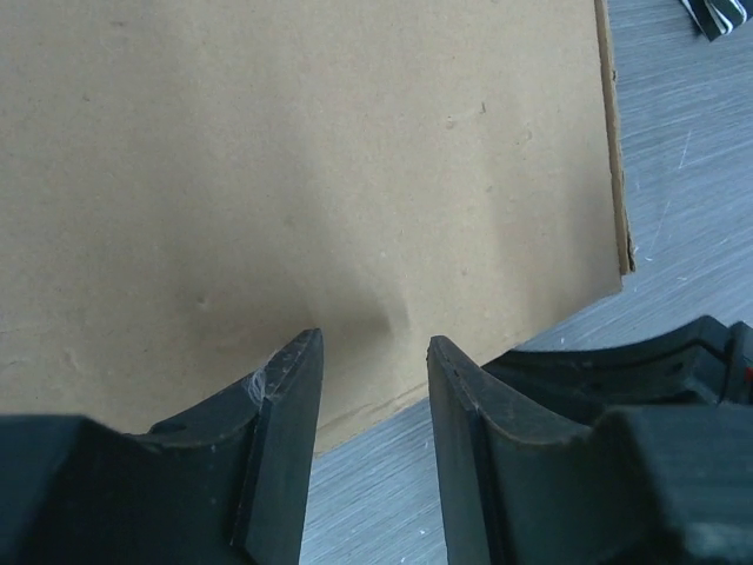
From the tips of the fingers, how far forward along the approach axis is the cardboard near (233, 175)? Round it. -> Approximately 0.04 m.
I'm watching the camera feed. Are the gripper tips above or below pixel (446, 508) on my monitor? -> Above.
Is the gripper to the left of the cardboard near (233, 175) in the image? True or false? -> False.
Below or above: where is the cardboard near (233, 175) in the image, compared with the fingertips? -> Above.
